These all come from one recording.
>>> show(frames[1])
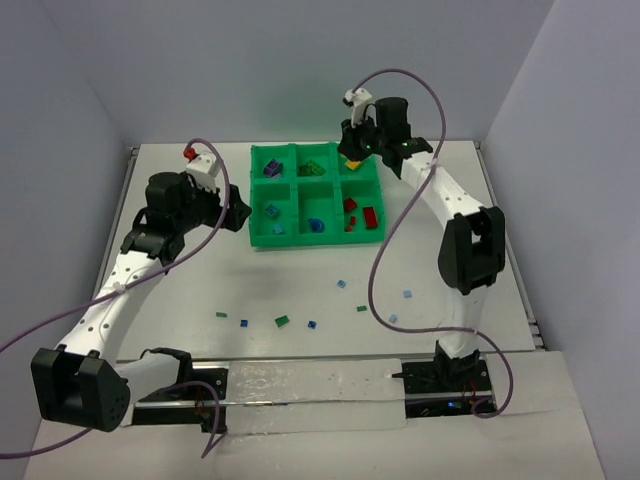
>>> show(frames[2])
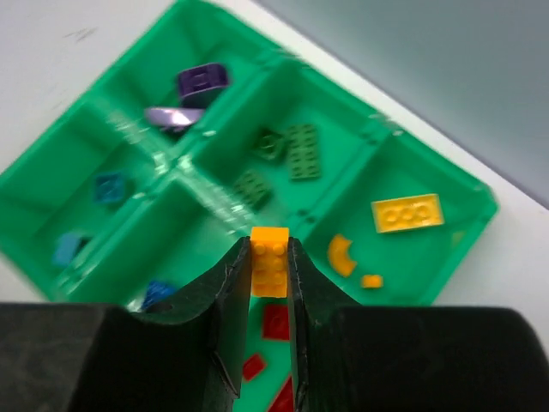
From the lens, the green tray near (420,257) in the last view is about 0.344 meters away.
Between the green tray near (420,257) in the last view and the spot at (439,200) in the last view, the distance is 0.066 meters.
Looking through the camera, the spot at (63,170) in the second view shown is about 0.345 meters away.
